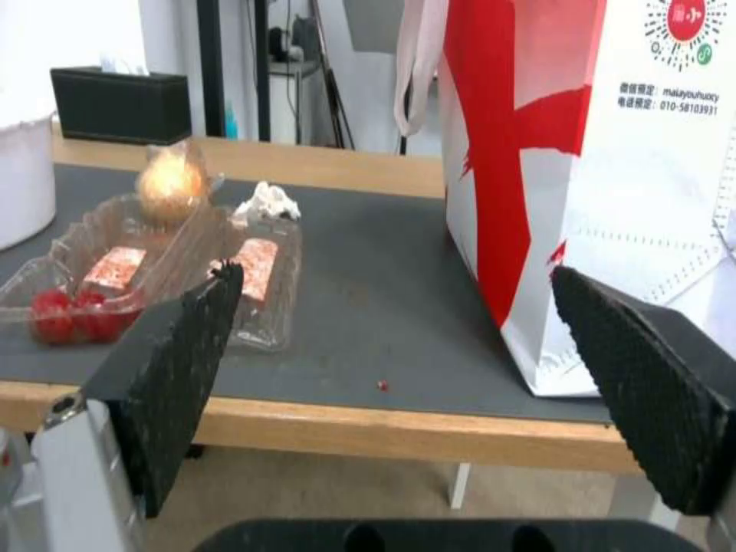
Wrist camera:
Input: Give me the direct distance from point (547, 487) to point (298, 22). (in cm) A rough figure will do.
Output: 223 cm or so.
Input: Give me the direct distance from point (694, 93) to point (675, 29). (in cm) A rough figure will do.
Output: 3 cm or so.
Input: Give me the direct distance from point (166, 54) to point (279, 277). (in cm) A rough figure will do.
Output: 81 cm or so.
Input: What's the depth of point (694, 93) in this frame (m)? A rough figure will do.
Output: That's 0.21 m.
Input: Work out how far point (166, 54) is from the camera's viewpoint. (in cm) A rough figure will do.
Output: Around 93 cm.
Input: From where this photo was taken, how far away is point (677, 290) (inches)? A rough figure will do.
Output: 10 in, roughly.
